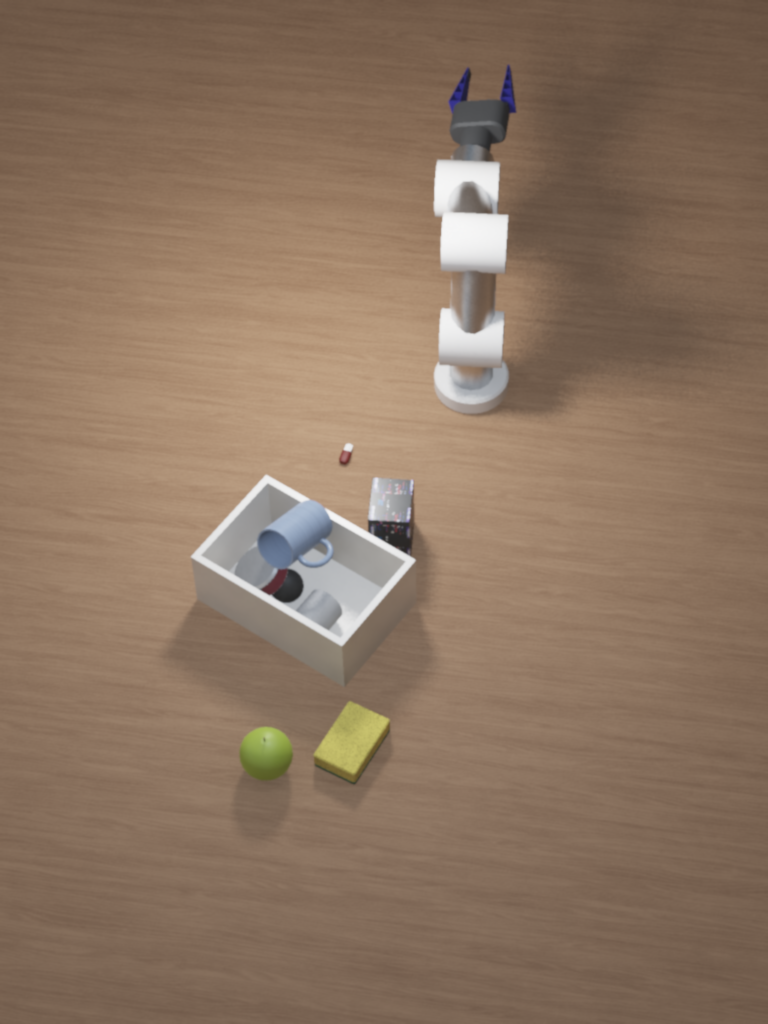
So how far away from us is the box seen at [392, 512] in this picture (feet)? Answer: Relative to the camera, the box seen at [392, 512] sits at a depth of 13.5 ft.
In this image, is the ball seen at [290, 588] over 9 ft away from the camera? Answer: Yes
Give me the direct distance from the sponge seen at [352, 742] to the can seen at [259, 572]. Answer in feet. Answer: The distance from the sponge seen at [352, 742] to the can seen at [259, 572] is 1.1 ft.
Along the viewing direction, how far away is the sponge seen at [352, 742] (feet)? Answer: The camera is separated from the sponge seen at [352, 742] by 13.0 ft.
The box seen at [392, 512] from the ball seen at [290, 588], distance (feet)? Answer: A straight line from the box seen at [392, 512] to the ball seen at [290, 588] would be 0.7 ft long.
